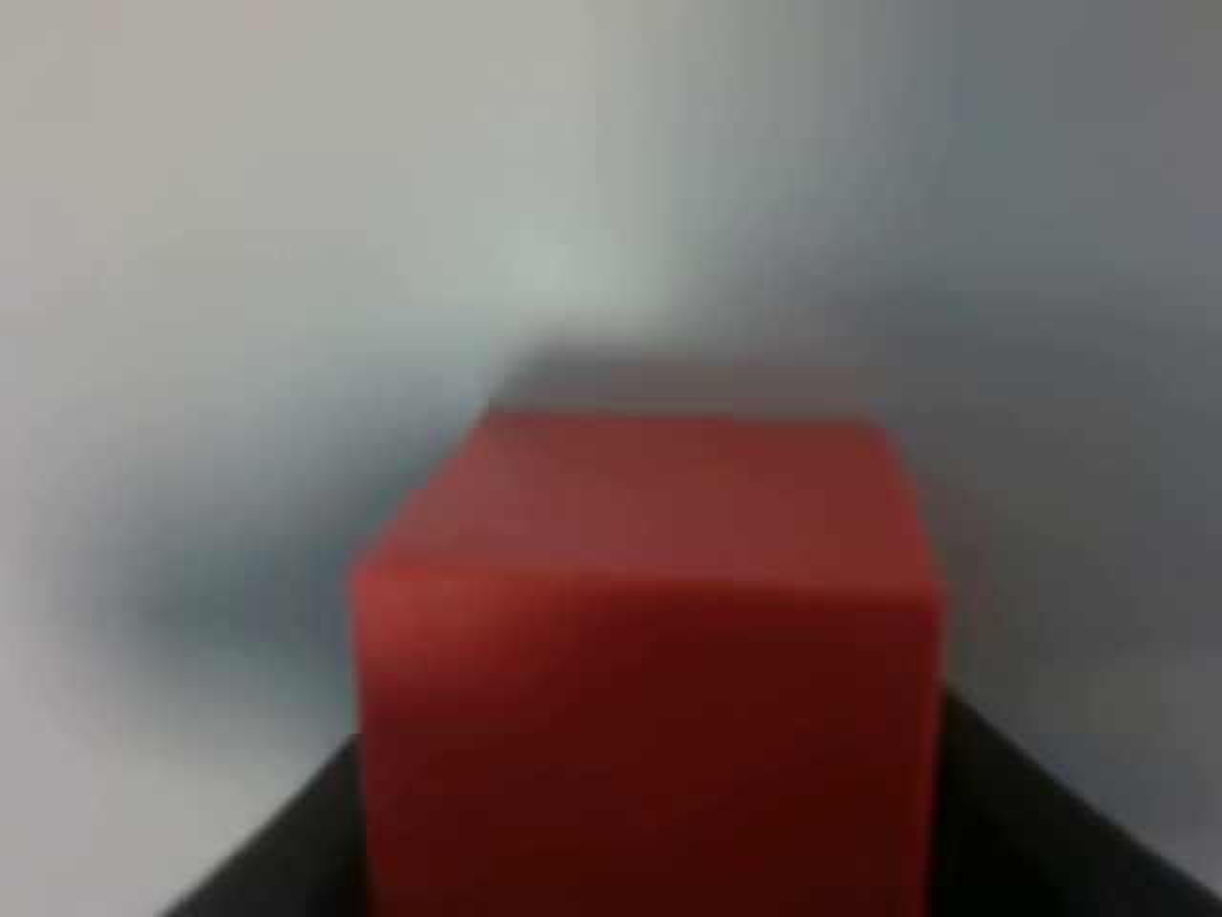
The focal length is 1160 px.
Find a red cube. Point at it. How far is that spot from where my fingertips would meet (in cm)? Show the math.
Where the fingertips would meet: at (639, 749), depth ≈ 12.0 cm
Red cube: at (650, 650), depth ≈ 8.1 cm
Forward = object depth − fingertip depth = 8.1 − 12.0 = -3.9 cm
Right of the fingertips ≈ 0.0 cm
Down from the fingertips ≈ -1.7 cm
Distance = √(forward² + right² + down²) = √((-3.9)² + 0.0² + (-1.7)²) = 4.3 cm
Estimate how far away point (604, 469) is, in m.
0.105
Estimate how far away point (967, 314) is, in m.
0.115
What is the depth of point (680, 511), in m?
0.094
